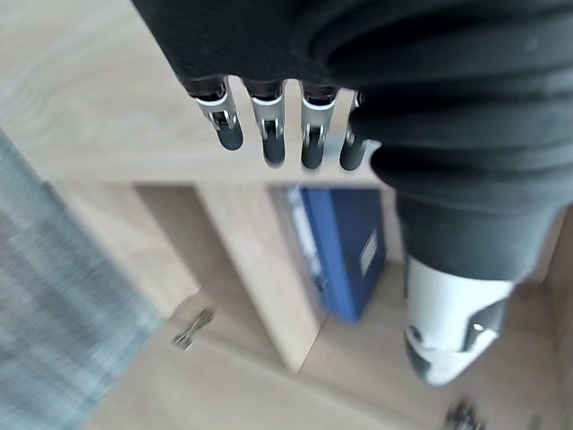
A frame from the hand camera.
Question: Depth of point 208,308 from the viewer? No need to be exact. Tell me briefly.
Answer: Point 208,308 is at a depth of 27 inches.

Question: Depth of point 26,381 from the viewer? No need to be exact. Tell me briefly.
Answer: Point 26,381 is at a depth of 20 inches.

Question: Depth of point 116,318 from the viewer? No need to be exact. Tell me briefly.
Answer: Point 116,318 is at a depth of 26 inches.

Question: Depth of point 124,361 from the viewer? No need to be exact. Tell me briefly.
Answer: Point 124,361 is at a depth of 27 inches.

